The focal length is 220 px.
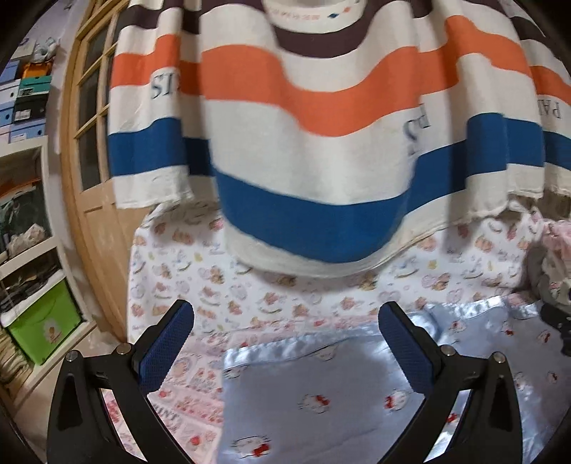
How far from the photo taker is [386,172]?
0.180 m

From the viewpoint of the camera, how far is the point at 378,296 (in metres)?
0.327

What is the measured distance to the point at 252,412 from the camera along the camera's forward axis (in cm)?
16.5

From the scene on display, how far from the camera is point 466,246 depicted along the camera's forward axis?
25.5 cm

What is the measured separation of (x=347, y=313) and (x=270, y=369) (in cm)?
16.7

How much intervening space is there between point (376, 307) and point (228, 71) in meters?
0.393

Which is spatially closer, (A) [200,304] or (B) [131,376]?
(B) [131,376]

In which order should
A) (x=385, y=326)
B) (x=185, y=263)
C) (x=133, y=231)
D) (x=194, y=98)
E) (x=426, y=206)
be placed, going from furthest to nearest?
(x=133, y=231), (x=185, y=263), (x=194, y=98), (x=426, y=206), (x=385, y=326)

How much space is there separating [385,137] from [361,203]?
0.070 metres

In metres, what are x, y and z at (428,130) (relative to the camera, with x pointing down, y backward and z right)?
(-0.142, -0.216, 0.189)

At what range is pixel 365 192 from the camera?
0.200m

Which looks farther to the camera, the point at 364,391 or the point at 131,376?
the point at 364,391

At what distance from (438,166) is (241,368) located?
14.28 inches

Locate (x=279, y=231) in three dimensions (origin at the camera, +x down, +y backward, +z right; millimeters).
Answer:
(-7, -224, -5)

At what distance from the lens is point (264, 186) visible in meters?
0.201

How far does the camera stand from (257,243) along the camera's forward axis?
0.811 ft

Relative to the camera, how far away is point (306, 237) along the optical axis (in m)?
0.218

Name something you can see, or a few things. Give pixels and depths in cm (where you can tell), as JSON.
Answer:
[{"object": "wooden door", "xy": [93, 143]}, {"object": "striped curtain", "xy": [303, 143], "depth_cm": 20.1}]
